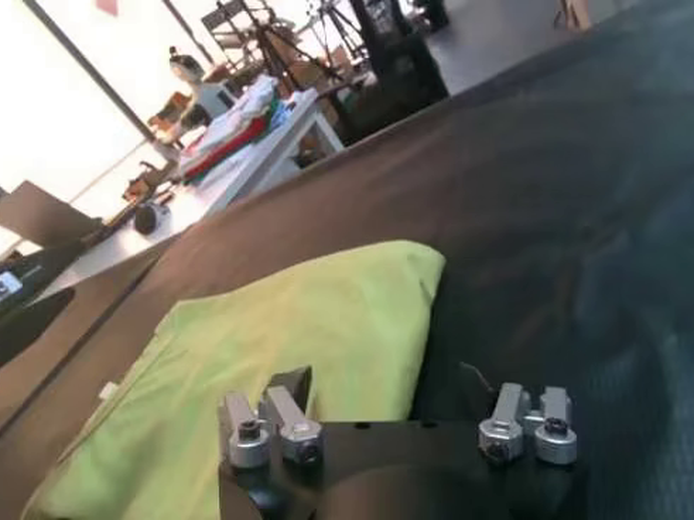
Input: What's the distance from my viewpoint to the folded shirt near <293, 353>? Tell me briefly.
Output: 28.4 centimeters.
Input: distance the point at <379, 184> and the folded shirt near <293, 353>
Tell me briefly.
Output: Just about 23.5 centimeters.
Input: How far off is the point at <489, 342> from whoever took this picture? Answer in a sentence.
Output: It's about 23.6 centimeters away.
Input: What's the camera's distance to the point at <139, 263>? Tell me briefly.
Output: Maybe 85.3 centimeters.
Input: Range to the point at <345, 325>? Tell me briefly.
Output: 26.5 centimeters.
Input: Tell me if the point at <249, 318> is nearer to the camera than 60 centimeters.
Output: Yes
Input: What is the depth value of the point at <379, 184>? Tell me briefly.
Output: Depth: 46.7 centimeters.
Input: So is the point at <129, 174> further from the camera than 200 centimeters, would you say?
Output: Yes
